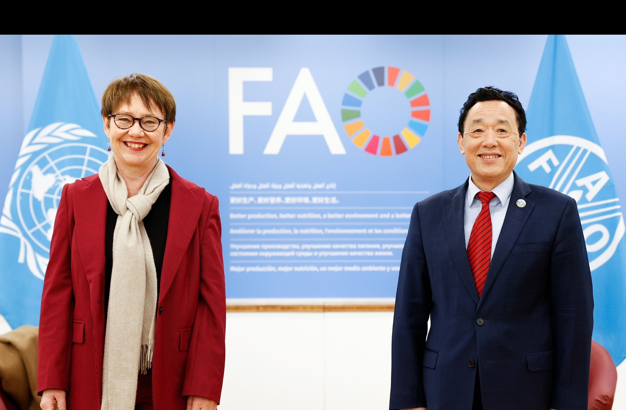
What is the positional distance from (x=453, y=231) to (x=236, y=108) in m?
2.09

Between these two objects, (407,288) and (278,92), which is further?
(278,92)

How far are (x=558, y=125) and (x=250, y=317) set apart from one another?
2273mm

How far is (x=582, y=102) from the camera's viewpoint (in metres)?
3.08

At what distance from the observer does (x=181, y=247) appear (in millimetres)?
1673

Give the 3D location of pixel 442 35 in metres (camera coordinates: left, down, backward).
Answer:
(-0.88, -1.15, -3.47)

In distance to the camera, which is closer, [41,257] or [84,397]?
[84,397]

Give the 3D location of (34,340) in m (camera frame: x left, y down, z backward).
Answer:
(1.47, 0.72, -2.70)

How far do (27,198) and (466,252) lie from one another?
111 inches

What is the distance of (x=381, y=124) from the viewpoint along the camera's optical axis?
3.42 m

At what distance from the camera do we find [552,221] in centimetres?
160

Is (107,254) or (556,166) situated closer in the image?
(107,254)

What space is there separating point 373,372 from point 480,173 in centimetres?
206

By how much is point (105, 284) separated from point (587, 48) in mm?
3300

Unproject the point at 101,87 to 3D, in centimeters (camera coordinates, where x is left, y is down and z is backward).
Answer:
(141, -78, -340)

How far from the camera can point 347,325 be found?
3.36m

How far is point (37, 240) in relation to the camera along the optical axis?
322 cm

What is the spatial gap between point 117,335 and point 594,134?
2869mm

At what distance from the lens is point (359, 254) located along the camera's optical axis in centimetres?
337

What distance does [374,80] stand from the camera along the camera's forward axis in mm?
3401

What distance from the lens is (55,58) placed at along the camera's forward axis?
3.22 m
